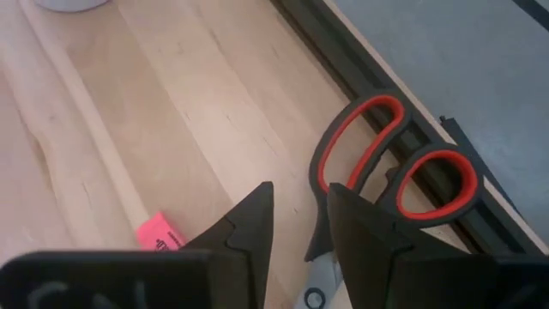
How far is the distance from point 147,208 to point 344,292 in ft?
0.409

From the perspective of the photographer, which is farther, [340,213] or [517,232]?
[517,232]

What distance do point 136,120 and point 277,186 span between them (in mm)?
105

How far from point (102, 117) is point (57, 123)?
0.106 feet

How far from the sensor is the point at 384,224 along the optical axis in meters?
0.073

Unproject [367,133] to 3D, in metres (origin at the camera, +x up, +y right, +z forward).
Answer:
(0.012, 0.059, 0.175)

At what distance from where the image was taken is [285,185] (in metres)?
0.169

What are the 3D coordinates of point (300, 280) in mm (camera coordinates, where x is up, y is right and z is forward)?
(-71, 15, 155)

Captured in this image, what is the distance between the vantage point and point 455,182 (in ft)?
0.483

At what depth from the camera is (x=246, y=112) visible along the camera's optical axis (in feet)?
0.602

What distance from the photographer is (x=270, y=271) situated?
0.515 feet

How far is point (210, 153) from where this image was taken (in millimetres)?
178

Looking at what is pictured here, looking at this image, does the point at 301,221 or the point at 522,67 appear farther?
the point at 522,67

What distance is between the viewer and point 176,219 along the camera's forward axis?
0.550 feet

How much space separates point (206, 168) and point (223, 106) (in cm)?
4.3

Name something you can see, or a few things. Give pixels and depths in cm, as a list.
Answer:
- pink eraser (159, 232): 16.1 cm
- black frame rail (360, 63): 16.9 cm

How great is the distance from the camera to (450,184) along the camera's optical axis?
0.148m

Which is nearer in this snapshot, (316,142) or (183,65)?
(316,142)
